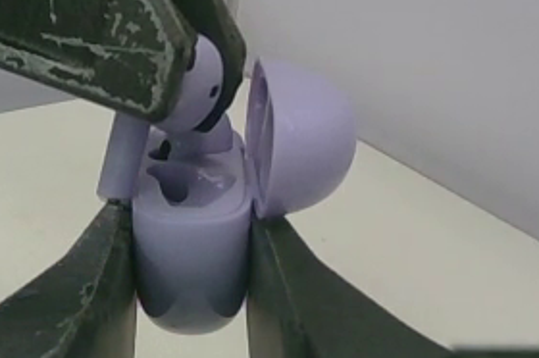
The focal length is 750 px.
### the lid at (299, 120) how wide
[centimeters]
1.8 cm

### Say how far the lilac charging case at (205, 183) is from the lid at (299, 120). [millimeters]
20 mm

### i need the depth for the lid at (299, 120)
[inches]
4.7 in

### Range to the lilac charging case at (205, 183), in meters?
0.127 m

